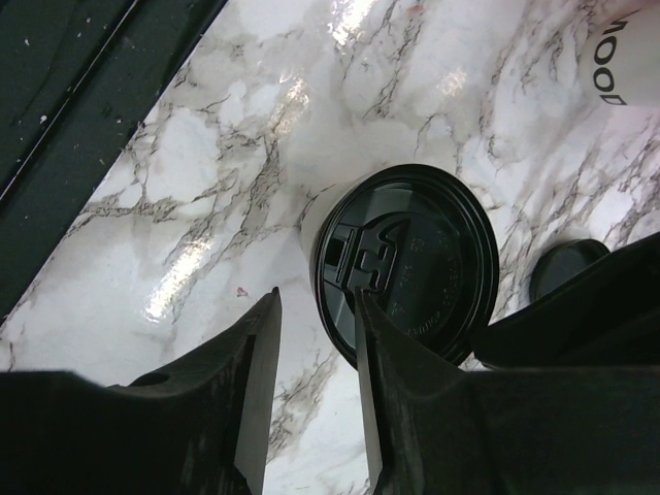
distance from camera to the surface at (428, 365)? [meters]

Around 0.082 m

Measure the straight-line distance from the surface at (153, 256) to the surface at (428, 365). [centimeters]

Around 21.7 cm

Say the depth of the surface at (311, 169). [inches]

Around 10.7 in

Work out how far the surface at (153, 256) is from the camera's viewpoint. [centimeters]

Around 25.3 cm

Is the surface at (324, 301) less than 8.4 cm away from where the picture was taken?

No

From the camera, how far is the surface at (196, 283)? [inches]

Around 10.5 in

